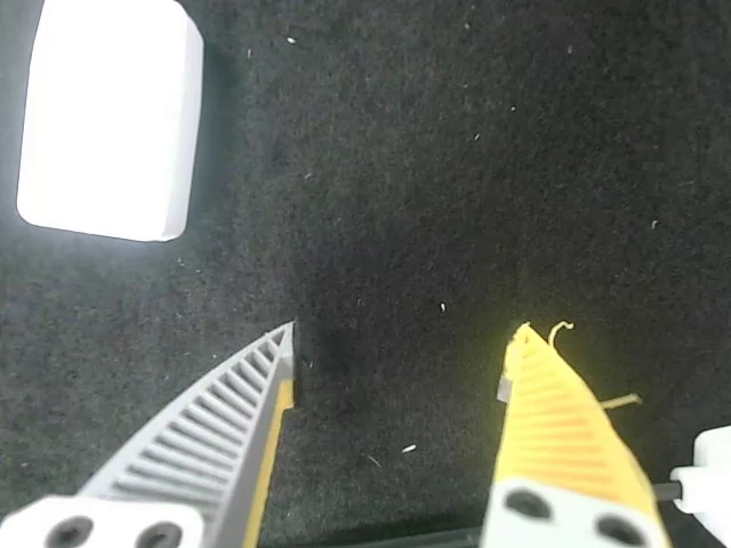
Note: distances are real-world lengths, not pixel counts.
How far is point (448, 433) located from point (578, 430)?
0.06m

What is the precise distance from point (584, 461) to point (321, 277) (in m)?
0.07

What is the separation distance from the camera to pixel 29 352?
0.441 feet

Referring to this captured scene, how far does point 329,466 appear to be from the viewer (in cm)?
14.2

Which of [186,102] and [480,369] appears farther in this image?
[480,369]

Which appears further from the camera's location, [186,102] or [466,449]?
[466,449]

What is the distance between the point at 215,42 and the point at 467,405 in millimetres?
114

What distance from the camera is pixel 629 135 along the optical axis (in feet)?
0.44

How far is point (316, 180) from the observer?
0.13 meters

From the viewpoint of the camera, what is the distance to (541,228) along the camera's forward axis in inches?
5.36

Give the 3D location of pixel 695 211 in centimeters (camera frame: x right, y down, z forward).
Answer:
(9.0, -1.4, 13.7)

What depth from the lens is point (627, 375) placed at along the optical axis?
14.2 centimetres

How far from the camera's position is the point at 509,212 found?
0.14 m

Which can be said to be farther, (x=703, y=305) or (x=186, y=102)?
(x=703, y=305)

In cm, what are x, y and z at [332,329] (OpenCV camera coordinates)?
(-0.5, 1.7, 13.7)

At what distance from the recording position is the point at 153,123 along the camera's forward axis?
11.0cm

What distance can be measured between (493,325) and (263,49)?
92mm

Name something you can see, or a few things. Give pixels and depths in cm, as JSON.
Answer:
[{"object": "white outlet block", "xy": [105, 121], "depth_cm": 10.9}]
